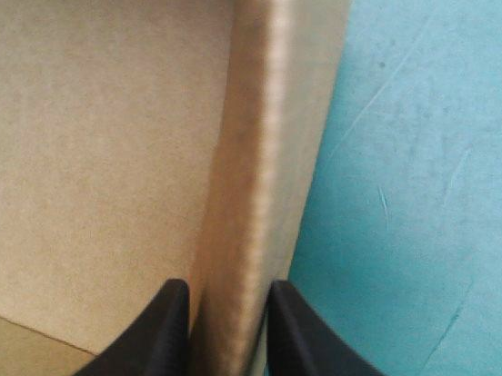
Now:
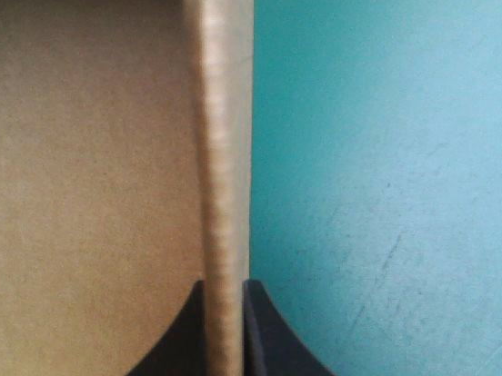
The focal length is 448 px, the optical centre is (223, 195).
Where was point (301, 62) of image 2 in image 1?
out of view
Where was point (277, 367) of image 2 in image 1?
on the gripper
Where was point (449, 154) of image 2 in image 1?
out of view
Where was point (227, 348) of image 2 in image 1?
moved
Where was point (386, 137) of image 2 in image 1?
out of view
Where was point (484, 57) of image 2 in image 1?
out of view
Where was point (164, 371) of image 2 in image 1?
on the gripper
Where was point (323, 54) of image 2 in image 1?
out of view
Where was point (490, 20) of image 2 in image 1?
out of view
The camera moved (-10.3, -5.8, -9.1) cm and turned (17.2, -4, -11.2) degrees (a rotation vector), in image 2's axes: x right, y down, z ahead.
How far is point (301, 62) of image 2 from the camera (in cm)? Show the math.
Same point in image 1: out of view, so can't triangulate
Depth by eye ≈ 38.4 cm
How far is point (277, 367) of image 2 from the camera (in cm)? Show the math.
Same point in image 1: it moves with the camera, so can't triangulate
Depth by eye ≈ 7.8 cm
